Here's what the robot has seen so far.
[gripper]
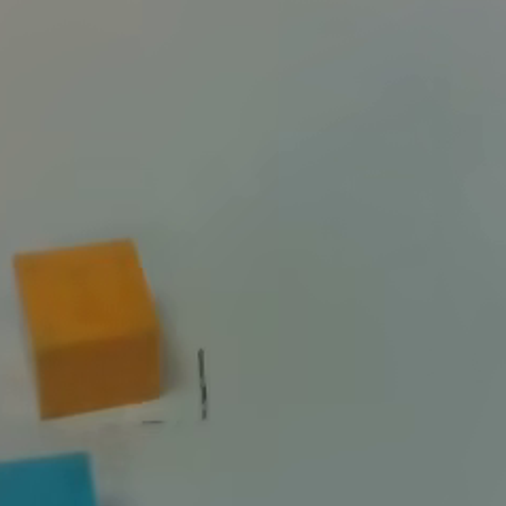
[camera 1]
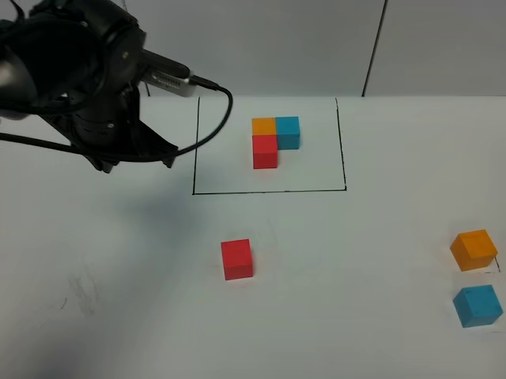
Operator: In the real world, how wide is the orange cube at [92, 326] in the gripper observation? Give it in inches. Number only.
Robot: 1.6
